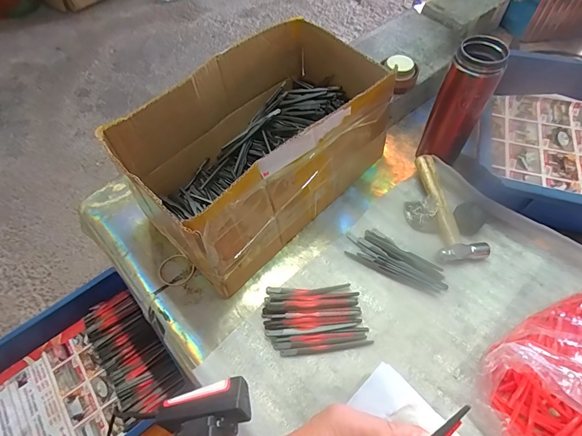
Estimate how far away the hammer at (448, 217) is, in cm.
46.7
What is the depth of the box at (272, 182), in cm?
45.0
